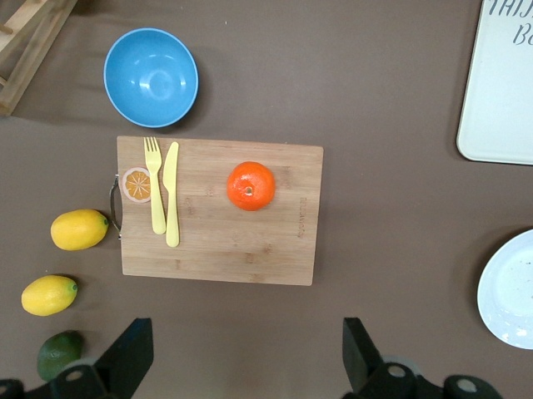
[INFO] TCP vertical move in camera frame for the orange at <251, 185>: Up
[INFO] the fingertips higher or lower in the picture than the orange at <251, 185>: Lower
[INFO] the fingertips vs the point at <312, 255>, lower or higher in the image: Lower
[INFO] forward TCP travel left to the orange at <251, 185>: 31 cm
